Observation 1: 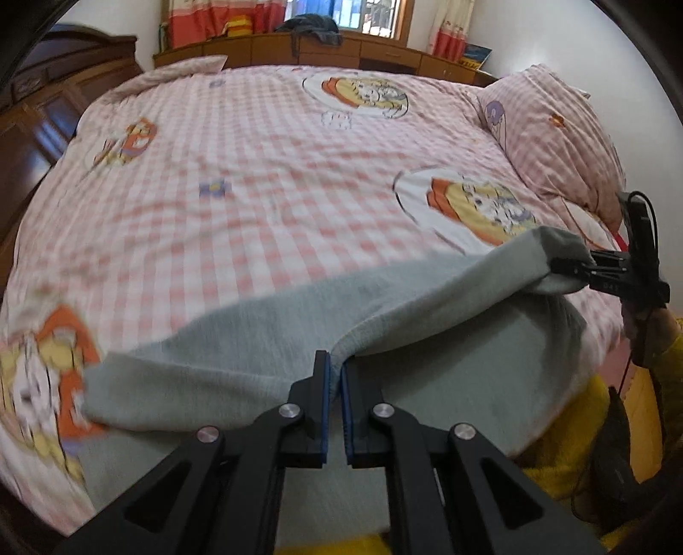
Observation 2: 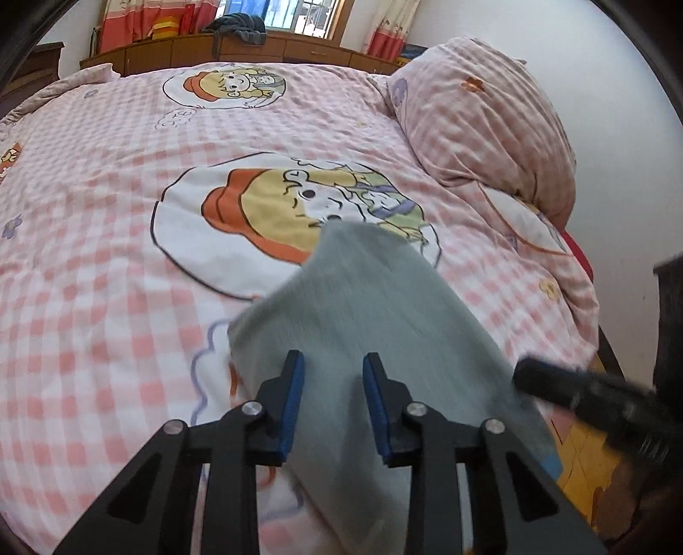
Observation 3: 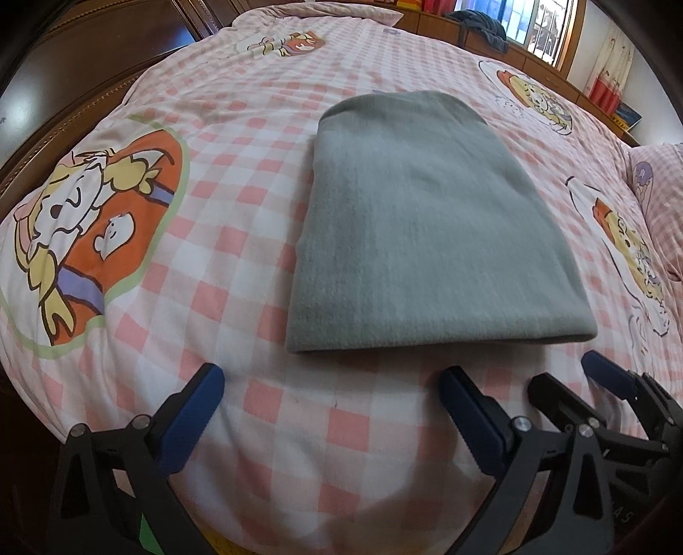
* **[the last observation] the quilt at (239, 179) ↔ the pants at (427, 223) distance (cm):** 12
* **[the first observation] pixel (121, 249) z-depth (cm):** 26
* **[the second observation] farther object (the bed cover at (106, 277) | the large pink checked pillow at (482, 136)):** large pink checked pillow
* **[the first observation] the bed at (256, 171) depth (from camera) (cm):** 38
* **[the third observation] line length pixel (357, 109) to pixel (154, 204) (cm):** 16
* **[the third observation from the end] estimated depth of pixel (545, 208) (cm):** 45
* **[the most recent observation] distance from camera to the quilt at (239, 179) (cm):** 15
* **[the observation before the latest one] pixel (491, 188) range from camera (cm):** 40
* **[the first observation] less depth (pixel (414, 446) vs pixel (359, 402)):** pixel (414, 446)
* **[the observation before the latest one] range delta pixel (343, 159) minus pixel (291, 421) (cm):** 30
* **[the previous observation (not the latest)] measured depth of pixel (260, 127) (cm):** 41
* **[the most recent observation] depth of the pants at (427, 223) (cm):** 11
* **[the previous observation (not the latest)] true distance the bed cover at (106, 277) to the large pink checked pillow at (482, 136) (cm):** 59
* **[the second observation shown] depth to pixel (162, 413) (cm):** 12
